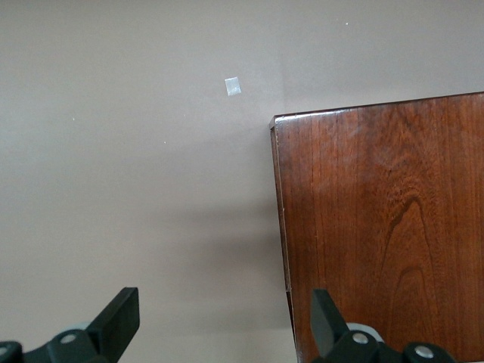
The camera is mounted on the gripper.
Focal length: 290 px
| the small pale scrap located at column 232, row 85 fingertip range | 44.6 cm |
